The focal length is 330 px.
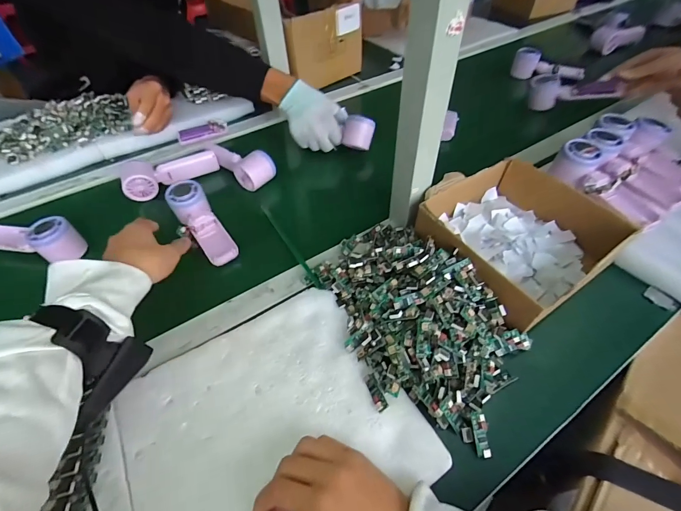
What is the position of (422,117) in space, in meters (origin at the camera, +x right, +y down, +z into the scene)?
(0.092, -0.156, 0.374)

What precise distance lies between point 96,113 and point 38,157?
0.137 meters

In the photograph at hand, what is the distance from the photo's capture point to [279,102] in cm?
61.6

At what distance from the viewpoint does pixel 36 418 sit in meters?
0.225

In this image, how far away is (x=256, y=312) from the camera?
1.439ft

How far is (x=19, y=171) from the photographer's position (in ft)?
2.053

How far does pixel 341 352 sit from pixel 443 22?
35.2 centimetres

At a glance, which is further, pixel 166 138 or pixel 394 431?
pixel 166 138

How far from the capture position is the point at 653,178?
505 mm

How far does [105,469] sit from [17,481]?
0.130 meters

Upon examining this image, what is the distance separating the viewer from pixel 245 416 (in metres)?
0.344

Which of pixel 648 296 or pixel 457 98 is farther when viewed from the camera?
pixel 457 98

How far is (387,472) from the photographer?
12.15 inches

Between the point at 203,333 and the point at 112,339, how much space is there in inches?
4.65

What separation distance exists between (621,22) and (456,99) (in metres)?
0.427

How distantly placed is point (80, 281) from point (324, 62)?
72.0 centimetres

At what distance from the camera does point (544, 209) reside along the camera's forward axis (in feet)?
1.645

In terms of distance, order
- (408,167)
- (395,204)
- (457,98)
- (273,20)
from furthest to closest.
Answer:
(457,98) > (273,20) > (395,204) > (408,167)

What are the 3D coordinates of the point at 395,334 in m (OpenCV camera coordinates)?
(0.062, 0.090, 0.377)

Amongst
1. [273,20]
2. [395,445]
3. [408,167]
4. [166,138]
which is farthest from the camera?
[166,138]

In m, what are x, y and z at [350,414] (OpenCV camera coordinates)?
(0.010, 0.165, 0.344)

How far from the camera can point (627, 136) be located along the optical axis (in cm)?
52.0

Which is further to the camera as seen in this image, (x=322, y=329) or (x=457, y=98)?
(x=457, y=98)
